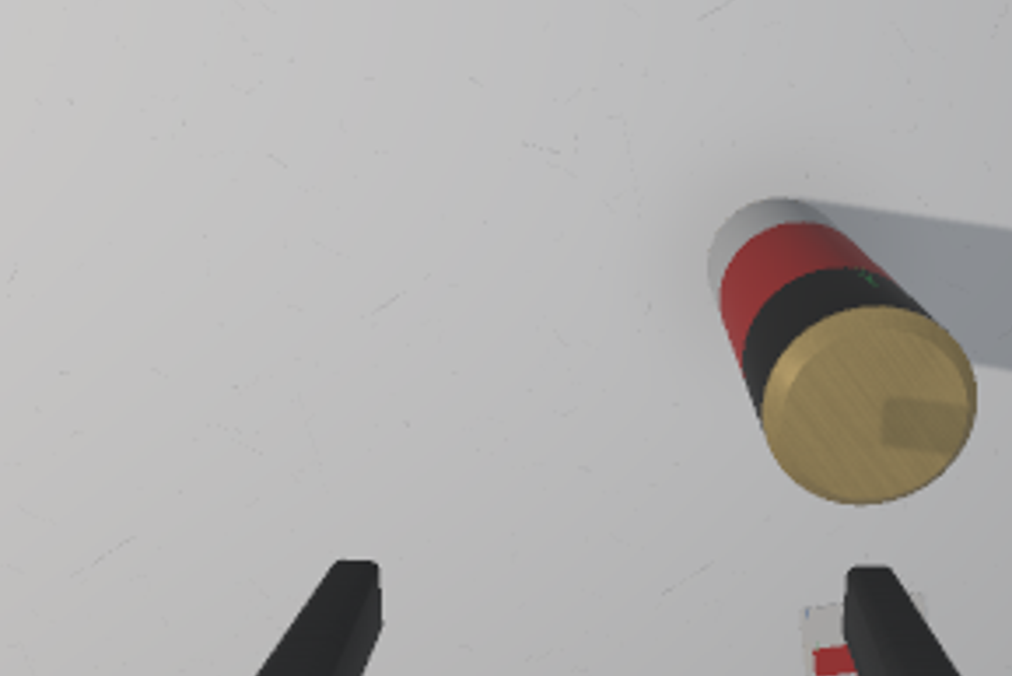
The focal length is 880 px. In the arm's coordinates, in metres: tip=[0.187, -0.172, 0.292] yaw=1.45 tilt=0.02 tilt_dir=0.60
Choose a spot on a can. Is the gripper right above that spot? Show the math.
Can: pixel (838, 359)
Where the gripper would land: (610, 223)
Error right in the image ≈ 0.053 m
Error up in the image ≈ 0.000 m
Image right, in the arm's axes = (cos(yaw), sin(yaw)) = (cos(1.45), sin(1.45)) = (0.121, 0.993)
Image up, in the arm's axes = (-sin(yaw), cos(yaw)) = (-0.993, 0.121)
Move = error right × image right + error up × image up = 0.053 × (0.121, 0.993) + 0.000 × (-0.993, 0.121) = (0.006, 0.053) m
New position = tip + move = (0.187, -0.172) + (0.006, 0.053) = (0.193, -0.119) m
Length of the move = √(0.006² + 0.053²) = 0.053 m
Lined up (within 0.02 m)? 0.053 ≥ 0.02, so no
